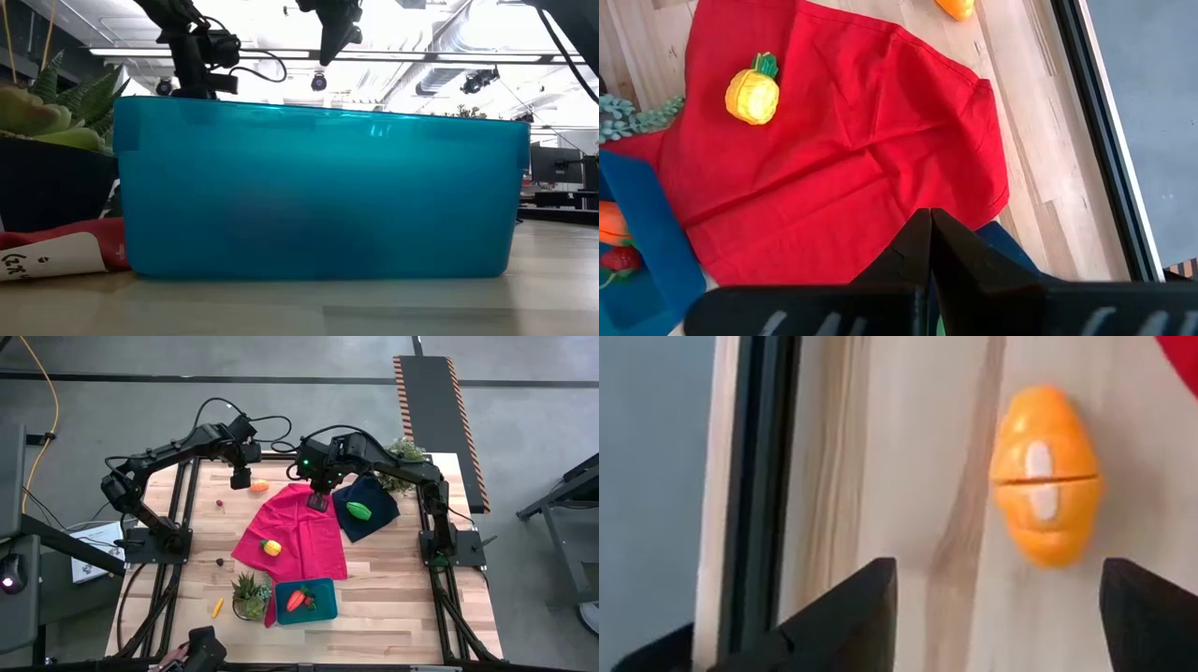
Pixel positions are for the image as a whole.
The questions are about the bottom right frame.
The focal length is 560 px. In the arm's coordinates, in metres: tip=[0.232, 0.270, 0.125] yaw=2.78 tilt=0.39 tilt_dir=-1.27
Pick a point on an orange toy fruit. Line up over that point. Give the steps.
Orange toy fruit: pixel (1042, 498)
Spot straight below the gripper: (1054, 528)
Gap right in the image ≈ -0.004 m
Gap up in the image ≈ 0.011 m
Image right, in the arm's axes = (cos(yaw), sin(yaw)) = (cos(2.78), sin(2.78)) = (-0.935, 0.354)
Image up, in the arm's axes = (-sin(yaw), cos(yaw)) = (-0.354, -0.935)
Move = gap right × image right + gap up × image up = -0.004 × (-0.935, 0.354) + 0.011 × (-0.354, -0.935) = (0.000, -0.012) m
New position = tip + move = (0.232, 0.270) + (0.000, -0.012) = (0.232, 0.258) m
Distance to move = √(0.000² + (-0.012)²) = 0.012 m
Lined up already (within 0.02 m)? 0.012 < 0.02, so yes
